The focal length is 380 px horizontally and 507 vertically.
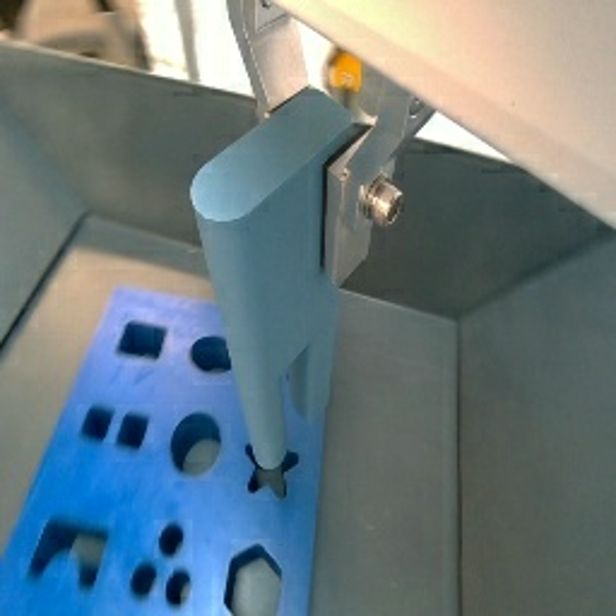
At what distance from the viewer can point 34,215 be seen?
1.475 feet

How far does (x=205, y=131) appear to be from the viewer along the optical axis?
1.313 feet

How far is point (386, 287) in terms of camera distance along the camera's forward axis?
17.61 inches

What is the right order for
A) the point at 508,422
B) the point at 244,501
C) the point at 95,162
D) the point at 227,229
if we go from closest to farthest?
the point at 227,229 → the point at 244,501 → the point at 508,422 → the point at 95,162

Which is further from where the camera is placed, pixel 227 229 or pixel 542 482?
pixel 542 482

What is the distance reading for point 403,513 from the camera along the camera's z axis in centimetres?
34.9

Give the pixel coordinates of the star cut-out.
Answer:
(273,470)

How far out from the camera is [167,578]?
0.27m

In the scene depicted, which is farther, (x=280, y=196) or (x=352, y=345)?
(x=352, y=345)

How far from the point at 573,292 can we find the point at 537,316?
3.4 centimetres

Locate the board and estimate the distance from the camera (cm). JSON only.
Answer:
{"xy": [121, 482], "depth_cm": 30.2}

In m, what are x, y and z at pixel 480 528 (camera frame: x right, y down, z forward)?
(0.158, 0.146, 0.329)

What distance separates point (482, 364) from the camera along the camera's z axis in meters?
0.40

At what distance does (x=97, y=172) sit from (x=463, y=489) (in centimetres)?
49.0

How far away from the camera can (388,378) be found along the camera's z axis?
410 millimetres

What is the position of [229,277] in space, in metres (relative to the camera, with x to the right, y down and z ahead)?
(-0.023, -0.007, 0.122)

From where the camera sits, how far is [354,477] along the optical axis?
1.188 ft

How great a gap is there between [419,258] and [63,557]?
386 millimetres

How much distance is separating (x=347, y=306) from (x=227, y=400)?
17.8cm
